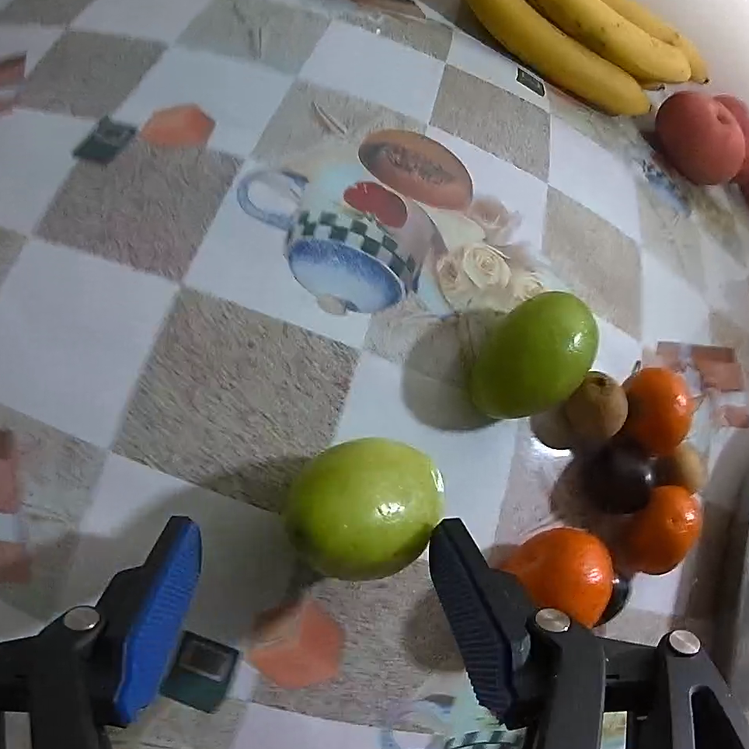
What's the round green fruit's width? 4.2 cm
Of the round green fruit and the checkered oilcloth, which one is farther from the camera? The checkered oilcloth
